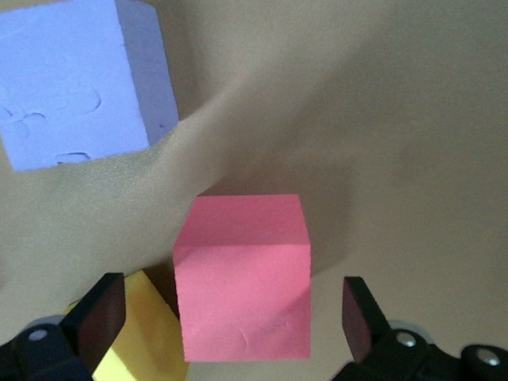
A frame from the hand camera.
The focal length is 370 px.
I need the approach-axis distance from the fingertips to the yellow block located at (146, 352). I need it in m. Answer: about 0.028m
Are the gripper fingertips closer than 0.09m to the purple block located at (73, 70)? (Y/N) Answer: N
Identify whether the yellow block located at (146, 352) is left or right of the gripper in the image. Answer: left
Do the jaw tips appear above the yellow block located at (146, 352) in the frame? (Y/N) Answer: Y
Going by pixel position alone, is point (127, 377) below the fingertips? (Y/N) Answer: Y
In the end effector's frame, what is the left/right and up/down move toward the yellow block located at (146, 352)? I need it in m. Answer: left: 0.049m, down: 0.046m
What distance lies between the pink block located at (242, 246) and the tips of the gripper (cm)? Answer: about 2.4cm
